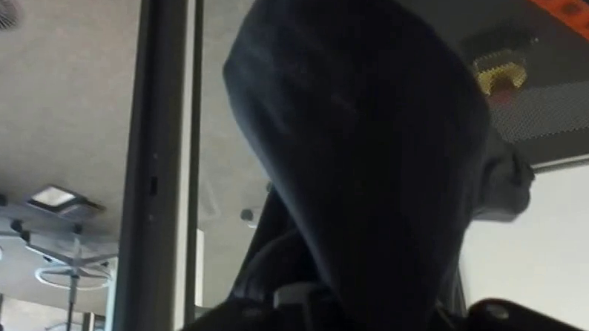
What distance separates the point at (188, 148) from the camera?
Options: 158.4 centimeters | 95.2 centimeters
95.2 centimeters
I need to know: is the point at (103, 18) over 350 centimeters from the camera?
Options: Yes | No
No
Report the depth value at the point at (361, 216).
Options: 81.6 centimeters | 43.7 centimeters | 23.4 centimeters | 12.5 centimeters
12.5 centimeters
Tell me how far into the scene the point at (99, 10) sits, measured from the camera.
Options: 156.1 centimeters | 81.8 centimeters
156.1 centimeters
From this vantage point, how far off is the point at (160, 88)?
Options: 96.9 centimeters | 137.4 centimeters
96.9 centimeters
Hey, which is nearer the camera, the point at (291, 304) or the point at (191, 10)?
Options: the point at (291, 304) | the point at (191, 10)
the point at (291, 304)
